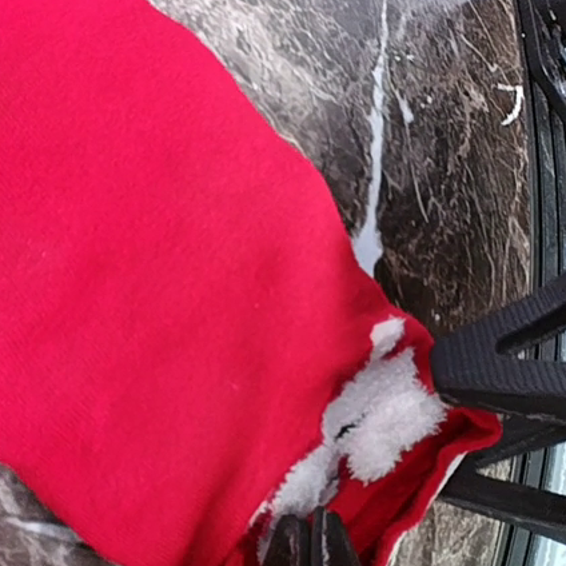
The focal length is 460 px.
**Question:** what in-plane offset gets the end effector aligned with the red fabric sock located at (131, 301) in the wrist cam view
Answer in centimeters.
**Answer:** Left by 3.0 cm, up by 5.3 cm.

